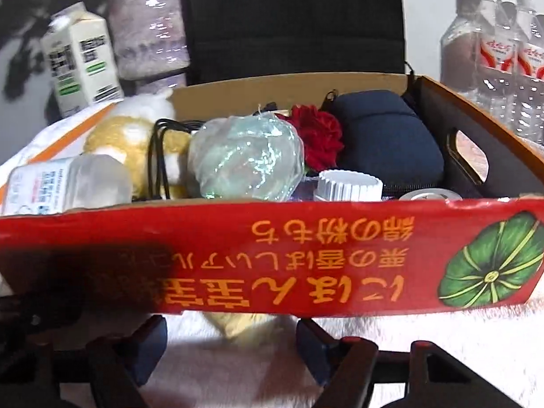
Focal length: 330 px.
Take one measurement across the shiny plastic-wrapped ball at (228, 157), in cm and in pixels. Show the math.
Actual span ~ 5.9 cm
Opposite edges: (187, 157), (304, 157)
Span in pixels = 304 - 187 = 117 px
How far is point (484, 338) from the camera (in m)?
0.117
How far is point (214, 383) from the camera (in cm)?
13.9
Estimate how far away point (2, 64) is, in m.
0.590
